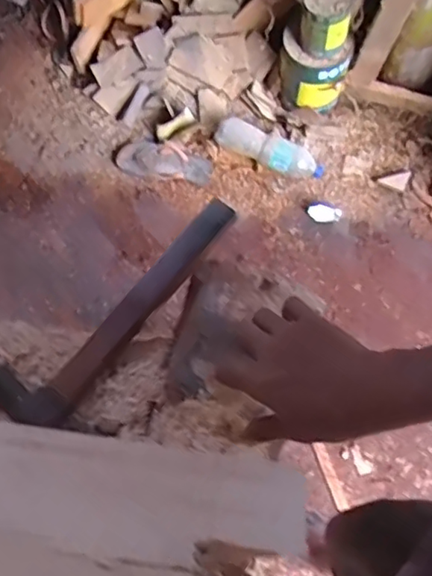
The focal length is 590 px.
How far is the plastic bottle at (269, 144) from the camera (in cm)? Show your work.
Edges: (217, 126), (322, 173)
True size ~ 28.2 cm
Size in the image = sqrt((322 - 217)**2 + (173 - 126)**2) = 115 px
Depth = focal length * true size / size in the image = 590 * 28.2 / 115 = 144.7 cm
